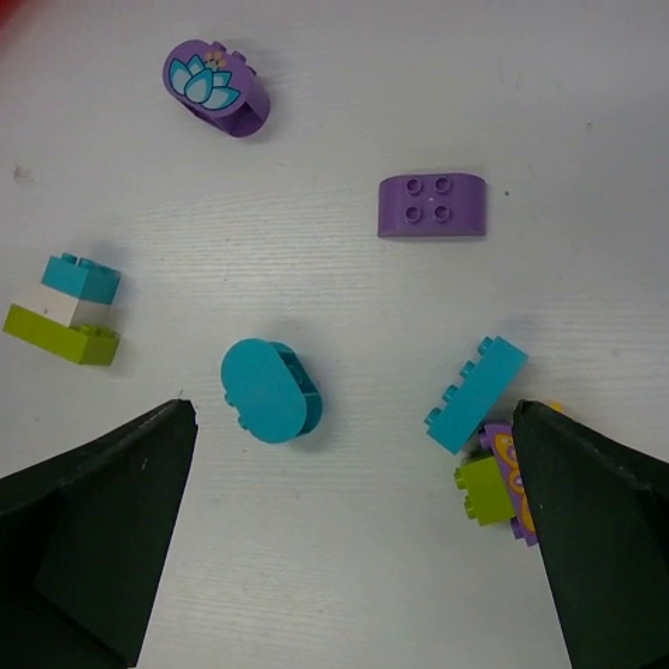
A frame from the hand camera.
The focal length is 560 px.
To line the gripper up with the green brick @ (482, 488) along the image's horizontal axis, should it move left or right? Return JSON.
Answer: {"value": "right"}
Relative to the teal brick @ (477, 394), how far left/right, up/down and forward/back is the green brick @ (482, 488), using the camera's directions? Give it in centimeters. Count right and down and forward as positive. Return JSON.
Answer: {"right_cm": 0.2, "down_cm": 4.7, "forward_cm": -0.4}
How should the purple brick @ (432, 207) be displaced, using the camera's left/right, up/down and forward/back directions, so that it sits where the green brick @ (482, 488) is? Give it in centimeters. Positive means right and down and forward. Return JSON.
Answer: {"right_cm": 2.1, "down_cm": 14.9, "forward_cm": -2.9}
